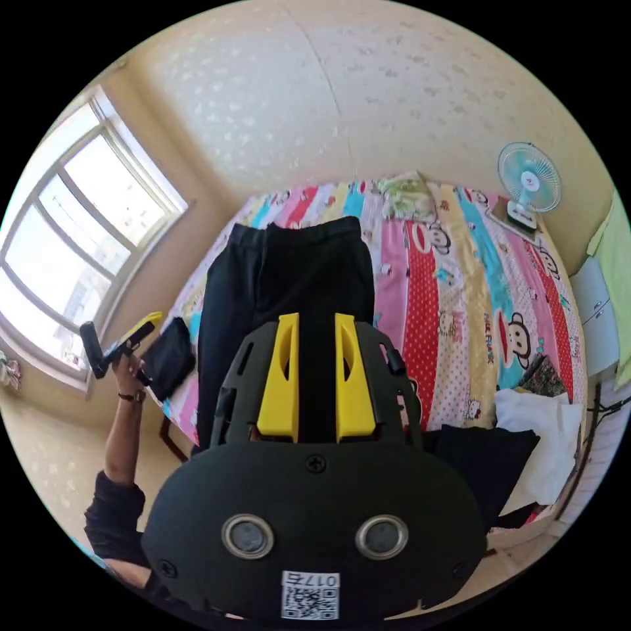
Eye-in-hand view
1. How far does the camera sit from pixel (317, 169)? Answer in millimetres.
Approximately 995 millimetres
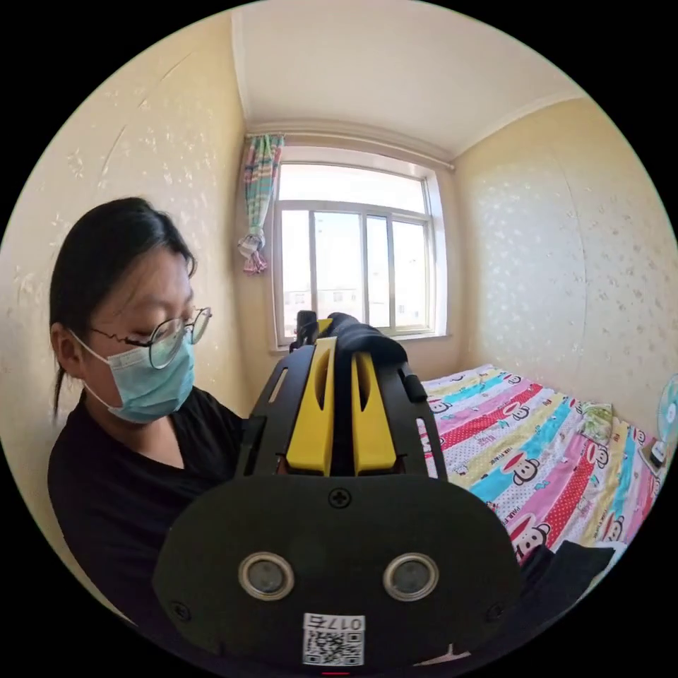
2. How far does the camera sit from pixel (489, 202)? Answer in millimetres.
Approximately 1413 millimetres
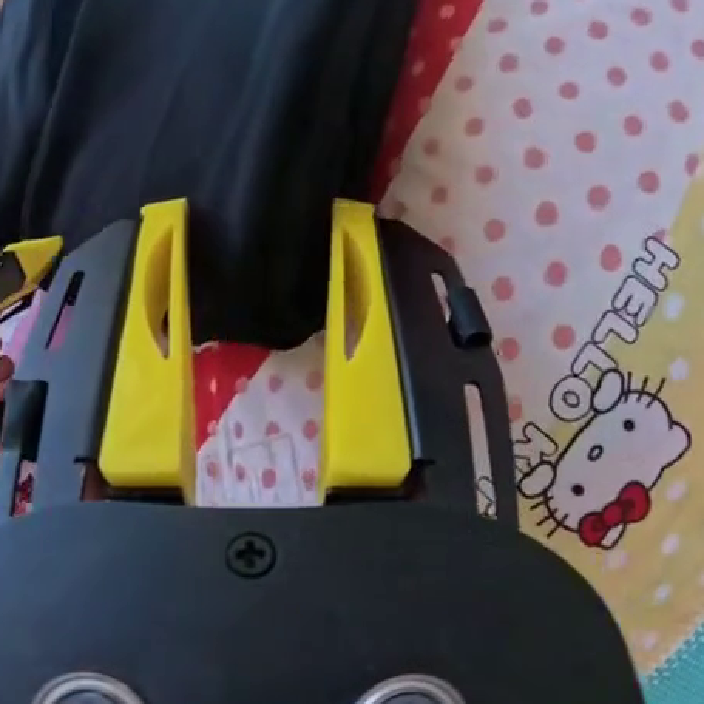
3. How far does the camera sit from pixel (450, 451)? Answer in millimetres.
Approximately 76 millimetres
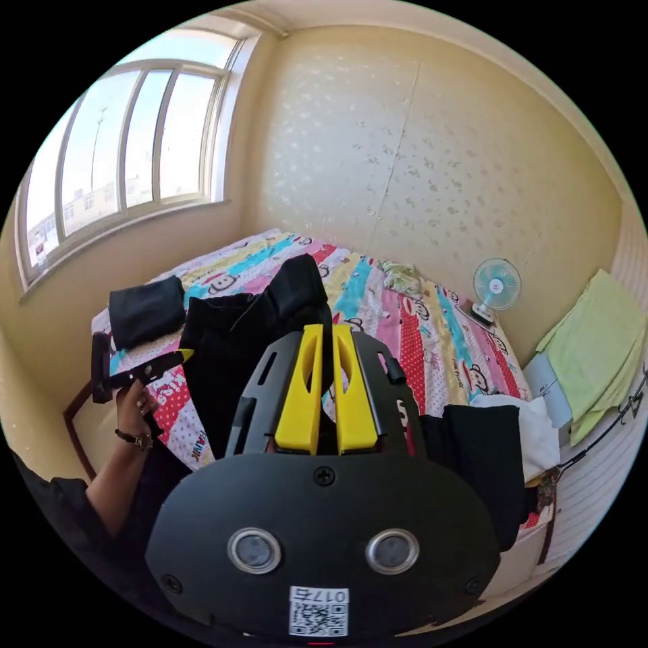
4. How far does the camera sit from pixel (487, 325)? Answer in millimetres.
Approximately 1093 millimetres
